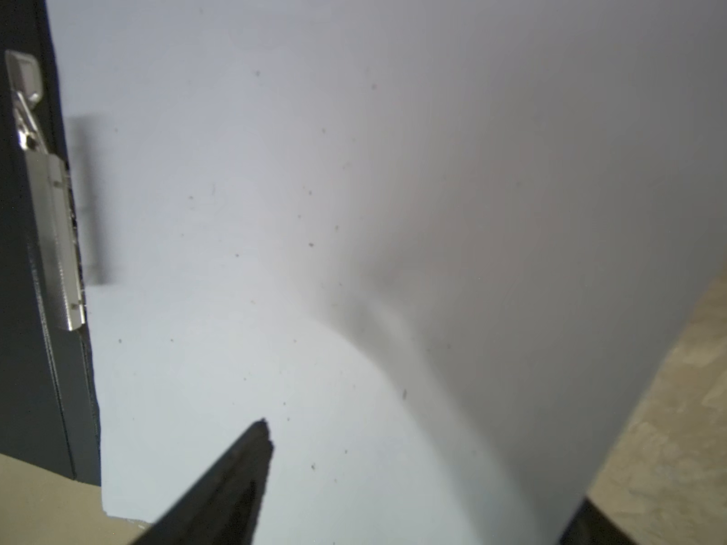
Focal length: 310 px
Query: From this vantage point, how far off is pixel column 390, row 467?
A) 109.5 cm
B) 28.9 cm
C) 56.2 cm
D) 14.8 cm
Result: D)
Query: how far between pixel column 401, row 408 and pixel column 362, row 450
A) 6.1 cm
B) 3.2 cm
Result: B)
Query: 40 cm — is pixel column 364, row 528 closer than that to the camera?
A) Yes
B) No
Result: A)
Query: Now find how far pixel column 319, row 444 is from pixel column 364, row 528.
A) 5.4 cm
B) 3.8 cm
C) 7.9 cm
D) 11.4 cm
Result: A)
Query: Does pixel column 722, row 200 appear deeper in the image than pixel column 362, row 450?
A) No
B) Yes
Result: A)
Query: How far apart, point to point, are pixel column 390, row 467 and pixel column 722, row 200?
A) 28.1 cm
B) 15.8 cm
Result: B)
